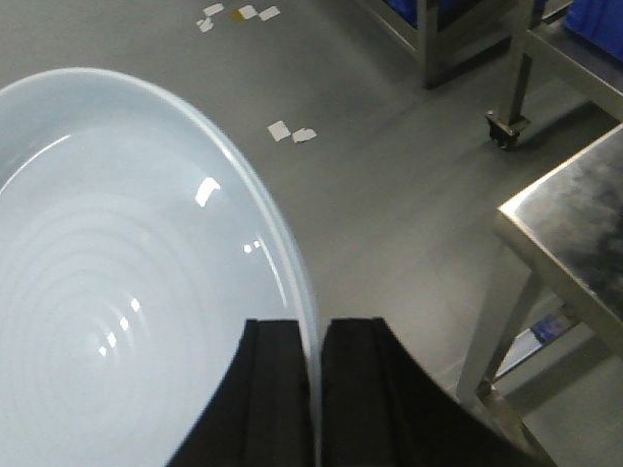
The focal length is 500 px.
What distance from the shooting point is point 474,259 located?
1.196 meters

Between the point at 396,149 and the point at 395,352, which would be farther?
the point at 396,149

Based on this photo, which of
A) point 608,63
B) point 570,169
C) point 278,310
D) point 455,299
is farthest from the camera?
point 455,299

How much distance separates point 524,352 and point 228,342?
987 millimetres

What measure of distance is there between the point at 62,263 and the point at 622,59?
1.046 metres

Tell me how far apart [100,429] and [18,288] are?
0.056 m

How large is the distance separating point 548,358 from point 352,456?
3.729 ft

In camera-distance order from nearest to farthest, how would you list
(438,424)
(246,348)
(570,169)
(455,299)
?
(438,424), (246,348), (570,169), (455,299)

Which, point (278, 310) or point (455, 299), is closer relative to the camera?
point (278, 310)

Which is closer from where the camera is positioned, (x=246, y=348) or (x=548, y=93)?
(x=246, y=348)

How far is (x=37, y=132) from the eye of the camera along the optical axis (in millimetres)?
167

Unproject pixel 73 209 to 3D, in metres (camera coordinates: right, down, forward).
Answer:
(-0.078, -0.008, 0.166)

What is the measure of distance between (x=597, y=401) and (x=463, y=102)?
815 mm

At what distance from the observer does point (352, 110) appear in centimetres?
146.2

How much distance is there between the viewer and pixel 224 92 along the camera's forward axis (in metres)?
1.594

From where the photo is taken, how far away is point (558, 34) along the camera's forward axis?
1.018 m

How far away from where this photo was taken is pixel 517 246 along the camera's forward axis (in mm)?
399

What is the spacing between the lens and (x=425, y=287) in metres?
1.195

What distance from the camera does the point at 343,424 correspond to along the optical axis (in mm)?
81

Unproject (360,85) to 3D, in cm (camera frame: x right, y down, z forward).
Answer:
(14.9, -44.4, 150.0)

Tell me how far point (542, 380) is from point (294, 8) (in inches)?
53.72

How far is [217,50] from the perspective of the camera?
169.5cm

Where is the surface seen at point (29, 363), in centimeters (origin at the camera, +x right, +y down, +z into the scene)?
(-9.2, 4.3, 16.8)
